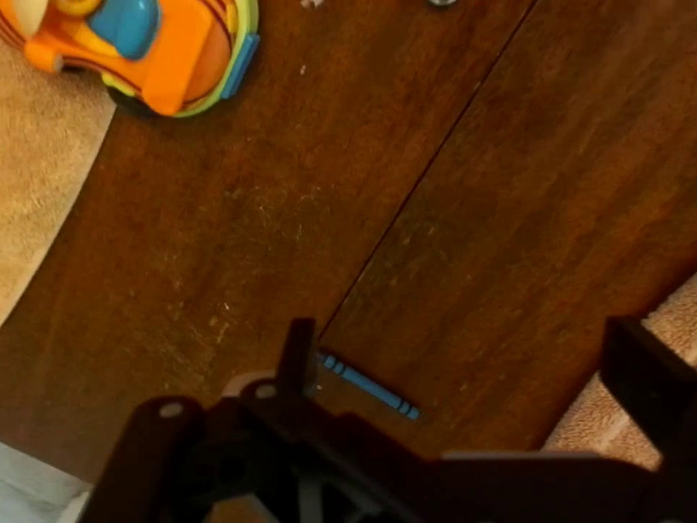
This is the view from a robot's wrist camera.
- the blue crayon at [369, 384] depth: 14 inches
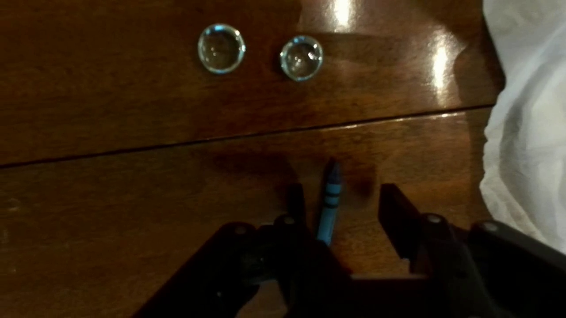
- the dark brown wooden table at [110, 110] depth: 5 inches
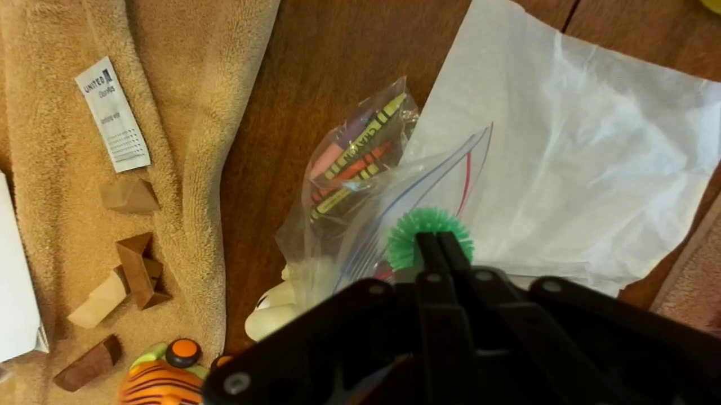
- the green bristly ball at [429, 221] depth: 7 inches
